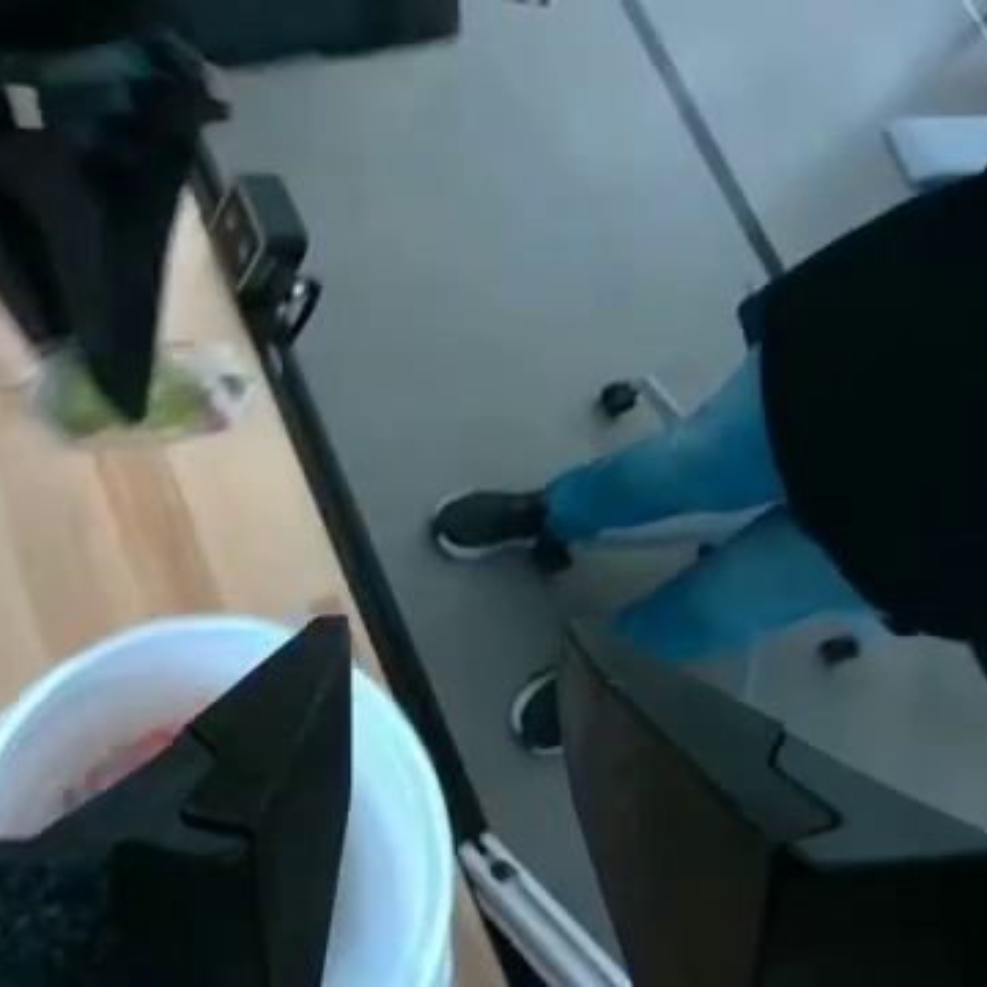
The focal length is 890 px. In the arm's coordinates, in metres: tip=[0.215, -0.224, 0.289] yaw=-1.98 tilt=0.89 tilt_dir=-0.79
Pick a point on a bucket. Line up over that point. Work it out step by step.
Bucket: at (130, 689)
Spot straight below the gripper: (106, 849)
Gap right in the image ≈ -0.010 m, ignoring height (the point only appears right of the landing spot because of the viewpoint)
Gap up in the image ≈ 0.043 m
Image right, in the arm's axes = (cos(yaw), sin(yaw)) = (cos(-1.98), sin(-1.98)) = (-0.398, -0.917)
Image up, in the arm's axes = (-sin(yaw), cos(yaw)) = (0.917, -0.398)
Move = gap right * image right + gap up * image up = -0.010 * (-0.398, -0.917) + 0.043 * (0.917, -0.398) = (0.043, -0.008) m
Goal = tip + move = (0.215, -0.224) + (0.043, -0.008) = (0.258, -0.232) m
Distance to move = sqrt(0.043^2 + (-0.008)^2) = 0.044 m
Lined up before moving (within 0.02 m)? 0.044 >= 0.02, so no
